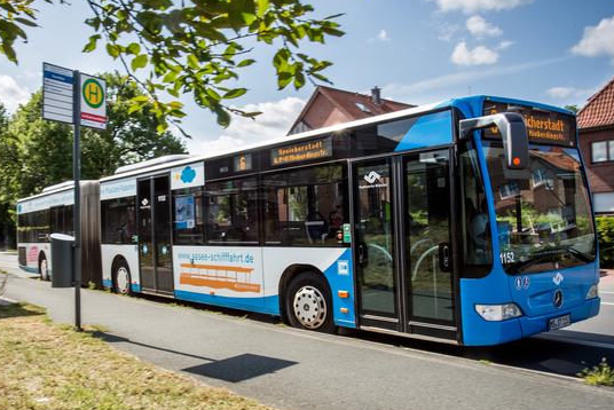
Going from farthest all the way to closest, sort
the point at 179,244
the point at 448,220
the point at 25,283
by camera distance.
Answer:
the point at 25,283 → the point at 179,244 → the point at 448,220

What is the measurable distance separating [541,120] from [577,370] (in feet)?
9.42

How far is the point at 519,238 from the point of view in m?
5.69

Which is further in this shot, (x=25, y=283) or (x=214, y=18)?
(x=25, y=283)

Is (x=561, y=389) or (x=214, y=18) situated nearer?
(x=214, y=18)

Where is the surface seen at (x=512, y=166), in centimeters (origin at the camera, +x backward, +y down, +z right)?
(-517, -38, 204)

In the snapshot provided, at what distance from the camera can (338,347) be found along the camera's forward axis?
249 inches

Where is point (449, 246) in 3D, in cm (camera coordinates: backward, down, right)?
(-577, 46, 158)

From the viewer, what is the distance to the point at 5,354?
593cm

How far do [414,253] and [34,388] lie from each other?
164 inches

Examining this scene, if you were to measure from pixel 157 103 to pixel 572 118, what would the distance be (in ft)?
17.1

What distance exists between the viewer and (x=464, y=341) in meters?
5.61

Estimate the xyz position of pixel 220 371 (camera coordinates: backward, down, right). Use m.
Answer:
(-5.43, 1.75, -0.91)

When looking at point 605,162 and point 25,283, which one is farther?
point 605,162

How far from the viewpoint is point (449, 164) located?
229 inches

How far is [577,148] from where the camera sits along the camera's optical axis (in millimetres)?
6588

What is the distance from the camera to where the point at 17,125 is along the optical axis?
4116 cm

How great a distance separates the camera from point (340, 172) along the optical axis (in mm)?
7108

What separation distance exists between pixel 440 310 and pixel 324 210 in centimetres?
220

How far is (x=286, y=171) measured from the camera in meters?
7.95

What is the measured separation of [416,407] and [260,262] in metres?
4.46

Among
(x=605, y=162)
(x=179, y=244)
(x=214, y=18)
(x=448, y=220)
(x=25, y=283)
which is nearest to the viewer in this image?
(x=214, y=18)

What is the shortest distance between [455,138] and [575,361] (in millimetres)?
2827
